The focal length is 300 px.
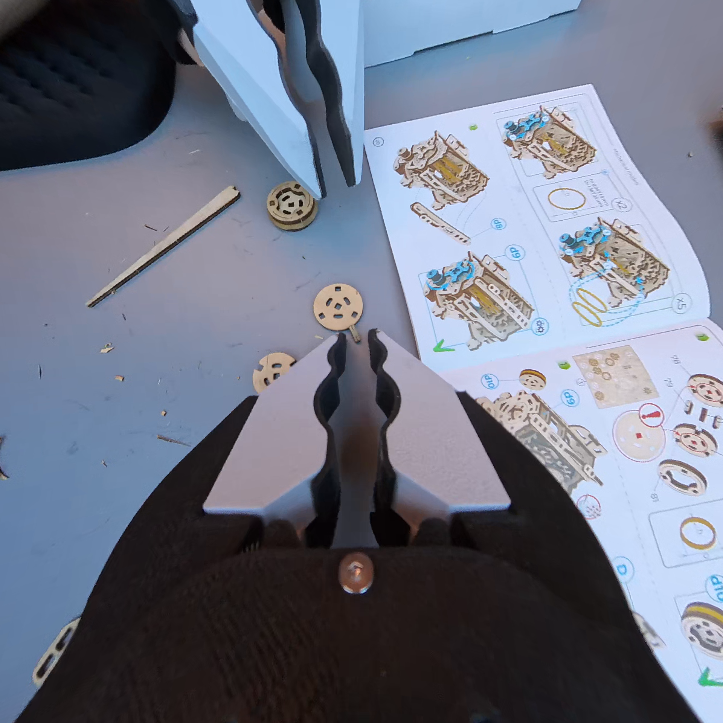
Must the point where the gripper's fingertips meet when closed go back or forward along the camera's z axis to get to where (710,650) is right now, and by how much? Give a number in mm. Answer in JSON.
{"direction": "back", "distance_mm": 35}

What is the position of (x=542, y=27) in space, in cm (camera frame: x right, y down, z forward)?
(11.6, -21.5, 19.5)

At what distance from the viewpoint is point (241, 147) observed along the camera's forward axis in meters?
0.186

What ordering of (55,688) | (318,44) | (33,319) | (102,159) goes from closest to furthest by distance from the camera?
1. (55,688)
2. (318,44)
3. (33,319)
4. (102,159)

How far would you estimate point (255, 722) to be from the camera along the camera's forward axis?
37mm

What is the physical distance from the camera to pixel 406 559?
0.170 feet

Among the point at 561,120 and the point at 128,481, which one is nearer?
the point at 128,481

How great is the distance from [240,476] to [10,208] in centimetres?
24.8

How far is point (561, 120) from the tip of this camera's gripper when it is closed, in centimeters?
17.6

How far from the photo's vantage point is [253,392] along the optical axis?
0.152 m

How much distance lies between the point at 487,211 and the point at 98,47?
25.5 centimetres

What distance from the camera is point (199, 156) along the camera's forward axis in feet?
0.612

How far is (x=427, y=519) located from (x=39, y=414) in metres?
0.201

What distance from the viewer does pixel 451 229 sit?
0.538 ft

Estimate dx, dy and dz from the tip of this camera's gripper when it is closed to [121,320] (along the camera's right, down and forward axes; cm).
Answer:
(-12.9, -0.9, 1.1)

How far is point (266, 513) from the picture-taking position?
0.063 meters

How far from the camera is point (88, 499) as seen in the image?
144 millimetres

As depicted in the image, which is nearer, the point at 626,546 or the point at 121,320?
the point at 626,546

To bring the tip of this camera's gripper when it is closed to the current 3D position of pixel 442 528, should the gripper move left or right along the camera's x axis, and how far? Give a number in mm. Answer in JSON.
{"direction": "right", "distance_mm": 17}

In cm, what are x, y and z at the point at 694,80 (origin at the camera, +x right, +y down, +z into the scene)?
(19.8, -16.6, 18.0)

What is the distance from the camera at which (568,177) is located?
168 millimetres

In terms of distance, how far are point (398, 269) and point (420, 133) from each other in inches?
3.60

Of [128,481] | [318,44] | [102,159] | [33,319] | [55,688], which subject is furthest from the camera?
[102,159]

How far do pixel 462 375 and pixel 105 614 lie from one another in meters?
0.137

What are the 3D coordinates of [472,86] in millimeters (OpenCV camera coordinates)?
(69, -170, 188)

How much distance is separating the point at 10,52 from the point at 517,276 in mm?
332

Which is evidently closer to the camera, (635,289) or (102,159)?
(635,289)
